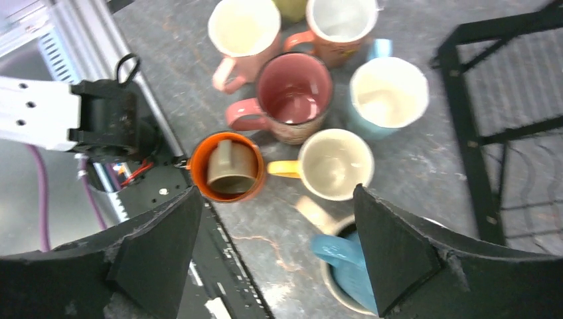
<question>Sweeping upward from the bottom border of the picture, would the orange mug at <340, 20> be reached after the orange cup at <198, 164>?</question>
<answer>yes</answer>
<question>If the image were displayed upside down on a monitor, which of the orange mug or the blue cup at <388, 101> would a viewer see further up the screen?</question>
<answer>the blue cup</answer>
<question>In the camera image, if the gripper moves a little to the right, is it moving away from or toward the orange cup at <198, 164>?</question>
<answer>away from</answer>
<question>Which side of the gripper, from the camera's view, would a correct description put the blue cup at <388, 101> on, right or left?</question>
<answer>right</answer>
<question>Starting your eye at the yellow-handled cup at <333, 165> in the image and moving it to the orange cup at <198, 164>, does your gaze move left or right?</question>
<answer>left</answer>
